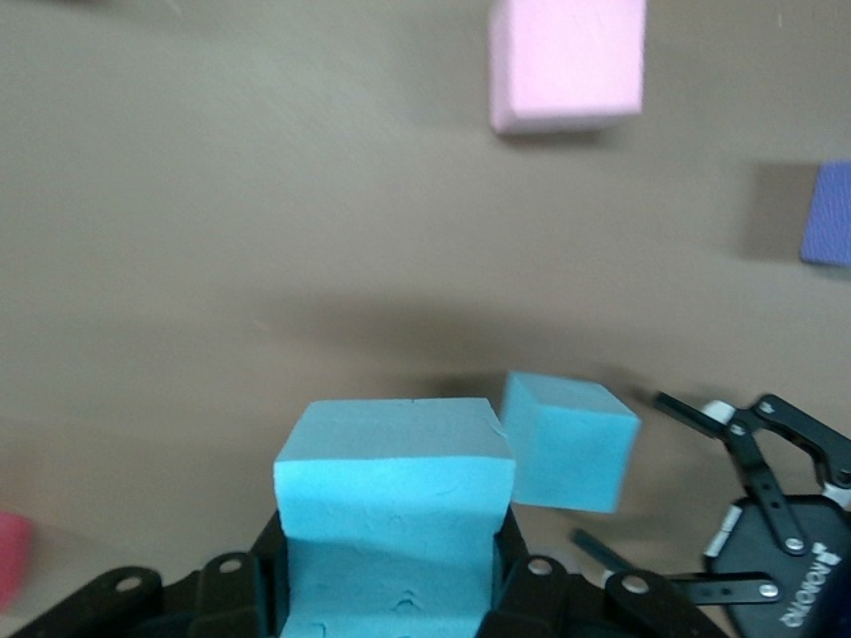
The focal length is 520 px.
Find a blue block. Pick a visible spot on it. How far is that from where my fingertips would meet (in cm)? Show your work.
Where the fingertips would meet: pixel (397, 519), depth: about 16.4 cm
Blue block: pixel (826, 245), depth: about 31.2 cm
Ahead = object depth - fingertip depth = 31.2 - 16.4 = 14.8 cm
Right of the fingertips: about 25.3 cm
Down from the fingertips: about -11.1 cm
Distance = sqrt(ahead^2 + right^2 + down^2) = sqrt(14.8^2 + 25.3^2 + (-11.1)^2) = 31.3 cm
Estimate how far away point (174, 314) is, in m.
0.311
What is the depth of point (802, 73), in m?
0.300
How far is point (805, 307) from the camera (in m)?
0.334
